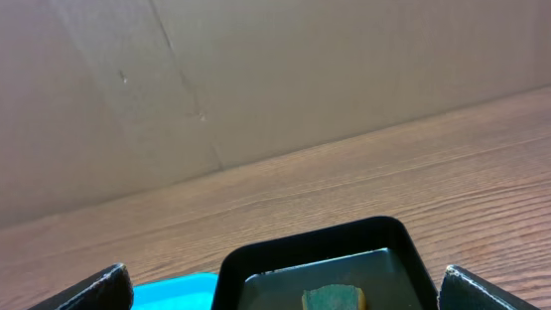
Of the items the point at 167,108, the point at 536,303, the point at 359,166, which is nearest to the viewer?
the point at 536,303

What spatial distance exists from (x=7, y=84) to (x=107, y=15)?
0.783 ft

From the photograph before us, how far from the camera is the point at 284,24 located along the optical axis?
0.54 m

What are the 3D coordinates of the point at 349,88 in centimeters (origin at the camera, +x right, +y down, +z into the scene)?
(13.8, -12.1, 59.2)

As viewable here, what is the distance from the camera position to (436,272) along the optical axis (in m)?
0.29

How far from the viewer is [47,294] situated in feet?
1.48

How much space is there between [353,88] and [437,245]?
1.137 feet

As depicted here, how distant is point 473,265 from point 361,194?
0.17m

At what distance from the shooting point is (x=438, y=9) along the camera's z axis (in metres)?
0.53

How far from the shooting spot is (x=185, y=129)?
63.1 cm

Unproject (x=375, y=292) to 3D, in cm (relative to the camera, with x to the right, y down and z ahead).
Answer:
(9.2, 12.6, 28.8)

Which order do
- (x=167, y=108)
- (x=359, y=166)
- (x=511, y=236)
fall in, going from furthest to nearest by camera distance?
(x=167, y=108) → (x=359, y=166) → (x=511, y=236)

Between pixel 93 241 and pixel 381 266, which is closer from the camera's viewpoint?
pixel 381 266

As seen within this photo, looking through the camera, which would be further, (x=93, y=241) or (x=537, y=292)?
(x=93, y=241)

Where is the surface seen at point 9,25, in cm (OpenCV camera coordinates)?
(-44.1, -21.5, 54.8)

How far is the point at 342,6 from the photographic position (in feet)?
1.74

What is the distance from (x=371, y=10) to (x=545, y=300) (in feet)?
1.51

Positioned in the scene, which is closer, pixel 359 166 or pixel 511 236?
pixel 511 236

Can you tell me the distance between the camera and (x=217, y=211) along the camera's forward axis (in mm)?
518

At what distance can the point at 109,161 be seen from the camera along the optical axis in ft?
2.18

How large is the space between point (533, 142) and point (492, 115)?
0.11 meters

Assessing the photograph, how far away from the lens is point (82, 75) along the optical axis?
58.5 centimetres

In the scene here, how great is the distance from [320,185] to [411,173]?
0.439 ft
